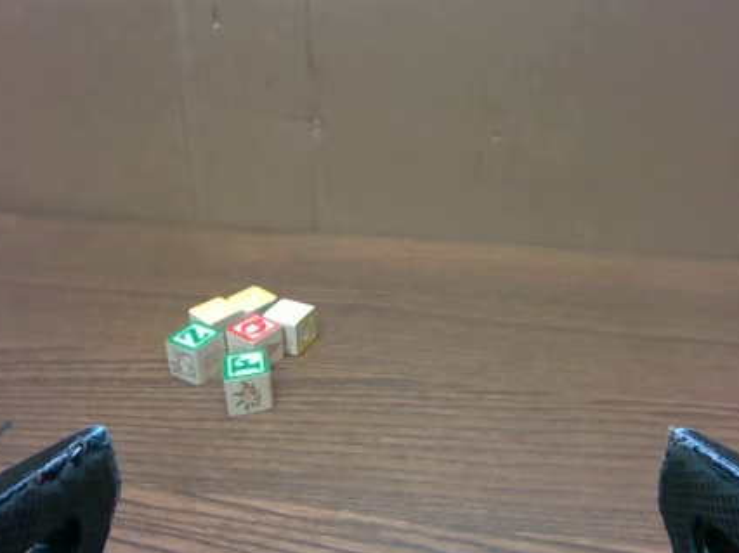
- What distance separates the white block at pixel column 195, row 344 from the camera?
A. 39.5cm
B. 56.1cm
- A
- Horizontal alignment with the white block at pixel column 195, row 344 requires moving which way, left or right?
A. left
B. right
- A
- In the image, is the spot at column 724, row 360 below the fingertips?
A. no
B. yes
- A
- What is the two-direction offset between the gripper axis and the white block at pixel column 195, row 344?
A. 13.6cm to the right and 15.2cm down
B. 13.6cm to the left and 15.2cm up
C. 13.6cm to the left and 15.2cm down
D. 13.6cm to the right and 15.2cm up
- C
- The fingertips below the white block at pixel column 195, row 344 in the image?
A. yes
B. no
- A
